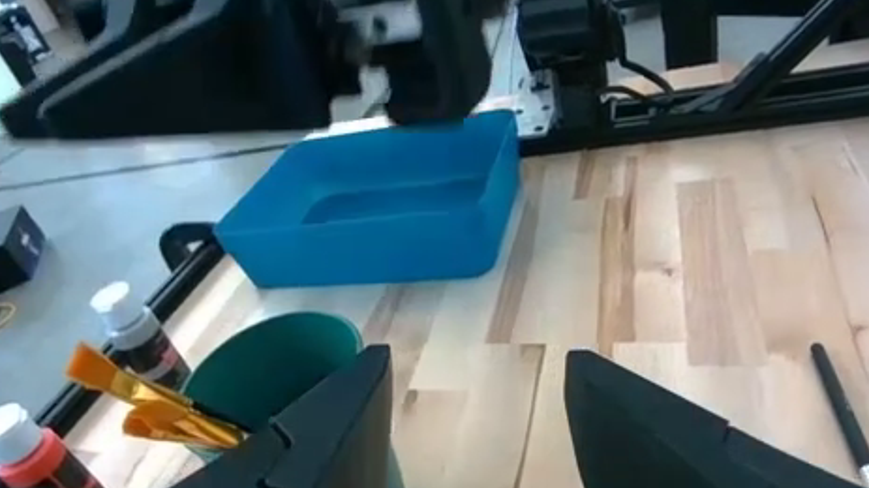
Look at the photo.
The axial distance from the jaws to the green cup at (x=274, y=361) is 16.7 cm.
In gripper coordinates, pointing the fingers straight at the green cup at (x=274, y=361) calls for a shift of 8.4 cm left and 9.0 cm down.
